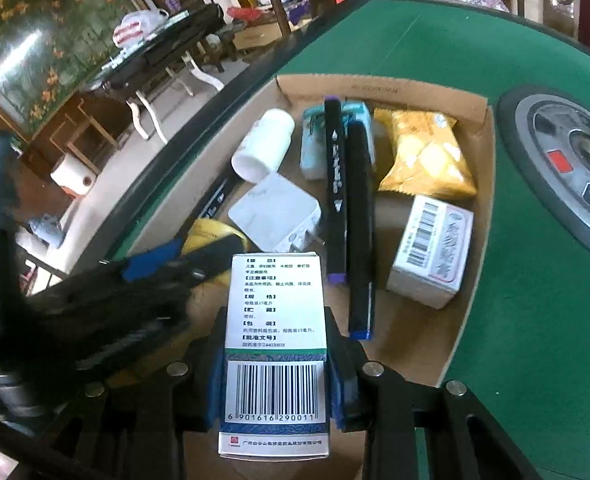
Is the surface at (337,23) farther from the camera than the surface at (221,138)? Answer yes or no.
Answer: Yes.
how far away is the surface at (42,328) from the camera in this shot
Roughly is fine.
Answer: 7 cm.
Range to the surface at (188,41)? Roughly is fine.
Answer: 118 cm.
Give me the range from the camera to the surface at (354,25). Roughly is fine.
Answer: 34 cm.
